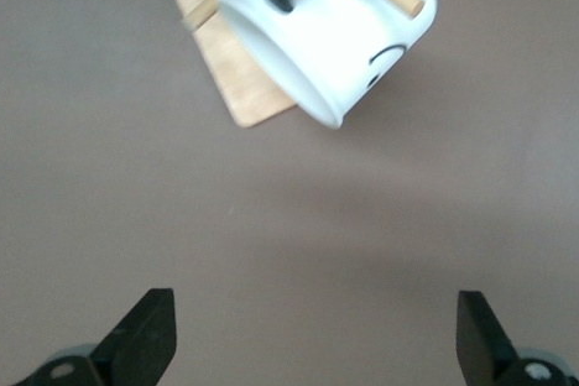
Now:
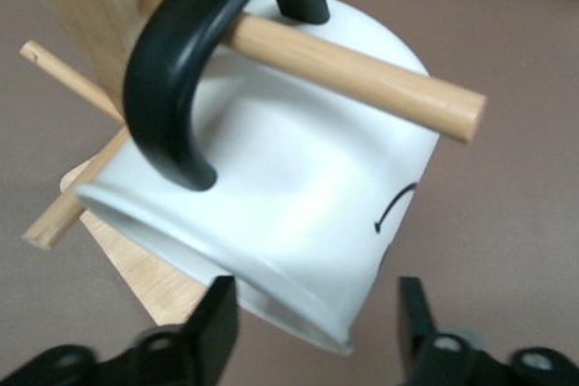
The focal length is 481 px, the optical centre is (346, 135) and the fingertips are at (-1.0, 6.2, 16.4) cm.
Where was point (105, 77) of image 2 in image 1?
out of view
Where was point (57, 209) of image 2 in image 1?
[203, 8]
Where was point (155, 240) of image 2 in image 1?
[254, 38]
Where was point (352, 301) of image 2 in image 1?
[347, 98]
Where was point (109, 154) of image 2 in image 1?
out of view
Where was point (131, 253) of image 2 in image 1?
[223, 53]
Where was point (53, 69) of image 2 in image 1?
out of view
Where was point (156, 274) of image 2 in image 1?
[236, 73]
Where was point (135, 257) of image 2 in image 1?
[224, 58]
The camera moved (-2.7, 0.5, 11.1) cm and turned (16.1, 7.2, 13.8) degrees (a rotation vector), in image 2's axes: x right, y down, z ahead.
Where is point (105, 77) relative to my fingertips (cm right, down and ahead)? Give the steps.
In image 1: out of view, so can't triangulate
Estimated depth ≈ 15.9 cm
Right of the camera = (x - centre x) * depth / focal length = (105 - 346) * 15.9 / 481 = -8.0 cm
Down from the camera = (y - centre y) * depth / focal length = (77 - 135) * 15.9 / 481 = -1.9 cm
Offset = (right, down, depth) - fingertips = (-8.0, -1.9, 15.9) - (-1.0, 6.2, 16.4) = (-7.0, -8.1, -0.5) cm
Would the fingertips close on that exact spot? no
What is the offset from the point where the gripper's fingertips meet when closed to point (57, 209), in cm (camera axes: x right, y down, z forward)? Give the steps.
In image 1: (203, 8)
Lens distortion: small
With the camera's turn undone = (203, 8) rotated by (-16.1, -7.2, -13.8) degrees = (128, 188)
Parallax in x = 128 - 57 = 71 px
Pixels from centre = 128 - 346 = -218 px
Depth = (focal length * move right - pixels from centre * move ahead) / parallax = (481 * (-2.7) - (-218) * 11.1) / 71 = (-1298.7 - (-2419.8)) / 71 = 1121.1 / 71 = 15.8 cm
Right of the camera = (x - centre x) * depth / focal length = (57 - 346) * 15.8 / 481 = -9.5 cm
Down from the camera = (y - centre y) * depth / focal length = (209 - 135) * 15.8 / 481 = 2.4 cm
Offset = (right, down, depth) - fingertips = (-9.5, 2.4, 15.8) - (-1.0, 6.2, 16.4) = (-8.5, -3.8, -0.6) cm
Would the fingertips close on that exact spot? no
